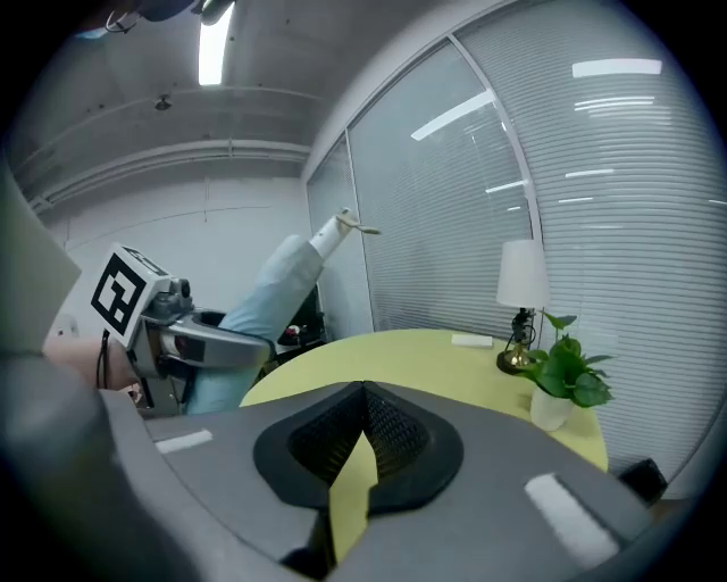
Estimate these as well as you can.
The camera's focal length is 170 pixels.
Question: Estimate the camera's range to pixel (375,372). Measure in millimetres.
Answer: 554

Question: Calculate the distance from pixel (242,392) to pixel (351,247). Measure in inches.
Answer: 56.2

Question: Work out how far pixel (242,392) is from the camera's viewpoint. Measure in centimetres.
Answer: 13.9

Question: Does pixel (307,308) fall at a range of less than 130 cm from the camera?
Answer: No

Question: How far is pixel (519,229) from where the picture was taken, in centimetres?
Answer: 51.2

